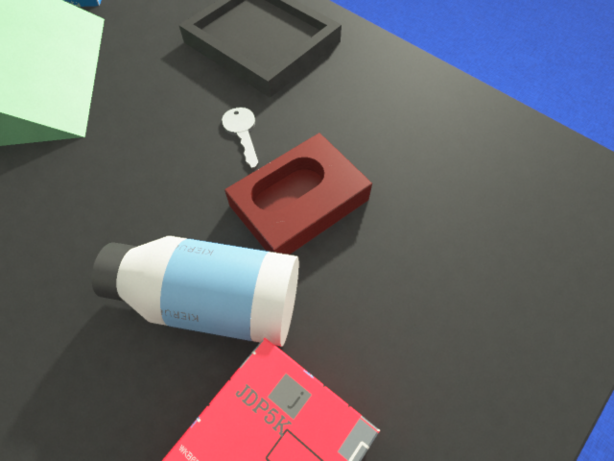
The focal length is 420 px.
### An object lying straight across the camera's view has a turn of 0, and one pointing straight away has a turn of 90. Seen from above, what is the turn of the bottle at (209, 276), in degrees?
10

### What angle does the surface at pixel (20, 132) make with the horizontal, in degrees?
90

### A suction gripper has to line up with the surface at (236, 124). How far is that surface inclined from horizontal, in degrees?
0

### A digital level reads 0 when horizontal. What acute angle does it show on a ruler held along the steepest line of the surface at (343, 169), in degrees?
0

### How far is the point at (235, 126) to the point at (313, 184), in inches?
3.1

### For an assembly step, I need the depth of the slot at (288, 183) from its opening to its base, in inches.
0.5

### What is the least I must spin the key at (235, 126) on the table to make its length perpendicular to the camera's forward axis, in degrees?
64

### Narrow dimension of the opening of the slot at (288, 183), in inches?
1.0

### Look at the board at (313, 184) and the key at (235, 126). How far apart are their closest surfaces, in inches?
0.6

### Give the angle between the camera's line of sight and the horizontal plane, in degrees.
61

